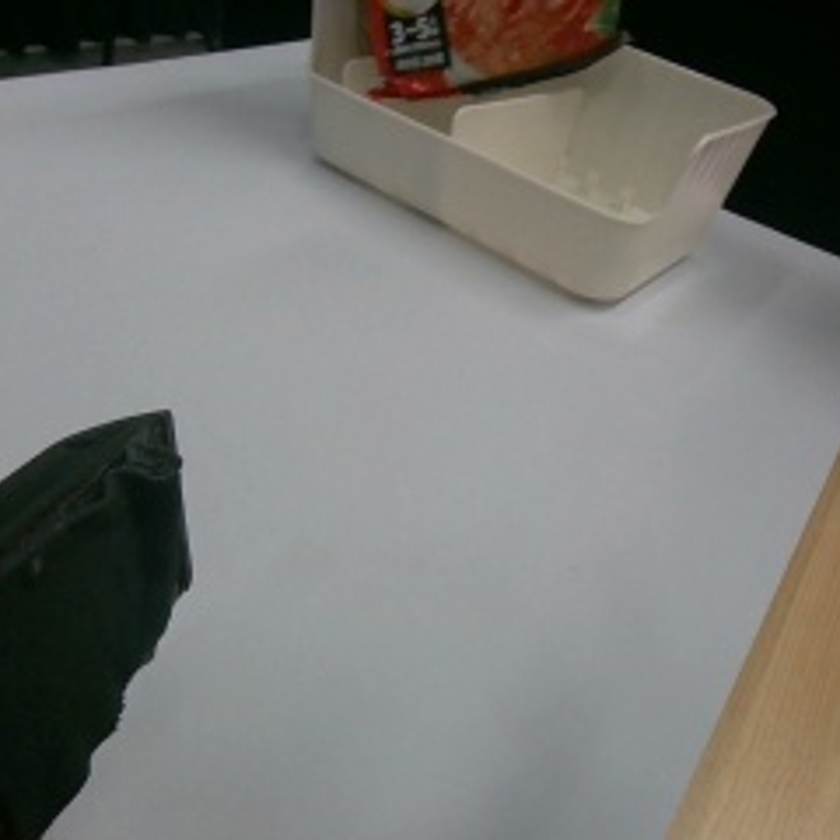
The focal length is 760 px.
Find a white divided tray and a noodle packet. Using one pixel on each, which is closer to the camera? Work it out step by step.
White divided tray: pixel (575, 166), depth ≈ 48.5 cm
Noodle packet: pixel (449, 43), depth ≈ 39.7 cm
Comparison: 39.7 < 48.5
Answer: noodle packet
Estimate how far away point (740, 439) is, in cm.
32.3
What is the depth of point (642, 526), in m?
0.270
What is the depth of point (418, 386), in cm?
30.4
